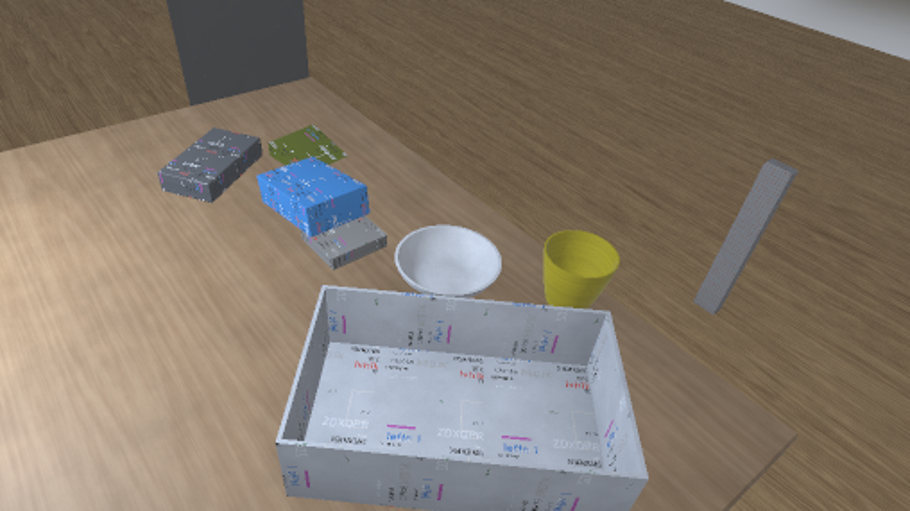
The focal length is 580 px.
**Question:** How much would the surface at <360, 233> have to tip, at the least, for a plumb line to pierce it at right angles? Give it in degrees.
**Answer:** 1

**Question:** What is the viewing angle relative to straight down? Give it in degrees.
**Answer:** 50

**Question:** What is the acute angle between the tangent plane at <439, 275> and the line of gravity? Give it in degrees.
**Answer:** 90

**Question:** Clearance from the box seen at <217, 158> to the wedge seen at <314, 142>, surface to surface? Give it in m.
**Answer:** 0.009

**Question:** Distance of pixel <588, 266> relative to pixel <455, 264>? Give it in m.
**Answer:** 0.135

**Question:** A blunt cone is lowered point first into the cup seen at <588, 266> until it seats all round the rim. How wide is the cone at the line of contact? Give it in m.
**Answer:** 0.067

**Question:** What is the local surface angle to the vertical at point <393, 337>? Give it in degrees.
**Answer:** 1

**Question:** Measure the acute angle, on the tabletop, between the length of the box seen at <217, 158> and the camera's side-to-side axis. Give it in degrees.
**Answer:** 74

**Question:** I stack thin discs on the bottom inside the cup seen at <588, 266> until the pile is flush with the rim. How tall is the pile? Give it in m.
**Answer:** 0.057

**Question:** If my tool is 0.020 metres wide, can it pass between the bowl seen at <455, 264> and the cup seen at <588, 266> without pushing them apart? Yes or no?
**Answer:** yes

